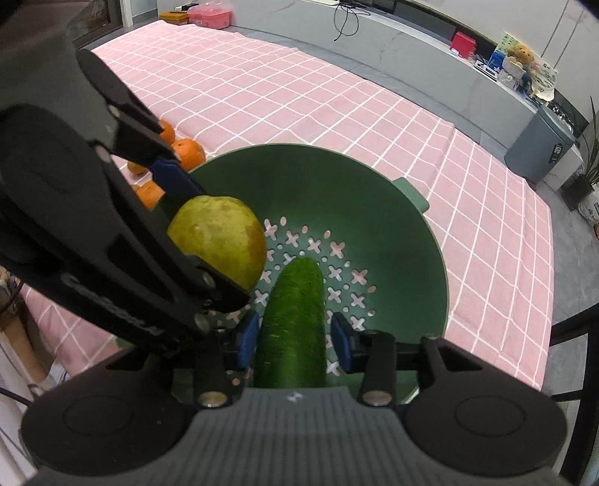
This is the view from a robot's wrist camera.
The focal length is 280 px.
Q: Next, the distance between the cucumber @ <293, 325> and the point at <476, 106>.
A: 161.0 cm
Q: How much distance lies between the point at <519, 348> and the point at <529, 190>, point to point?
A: 30.5 cm
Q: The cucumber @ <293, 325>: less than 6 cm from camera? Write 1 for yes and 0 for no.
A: 0
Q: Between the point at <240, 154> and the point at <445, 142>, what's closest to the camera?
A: The point at <240, 154>
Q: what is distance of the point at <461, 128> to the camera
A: 116.8 cm
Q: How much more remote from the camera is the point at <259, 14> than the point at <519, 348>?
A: 112.6 cm
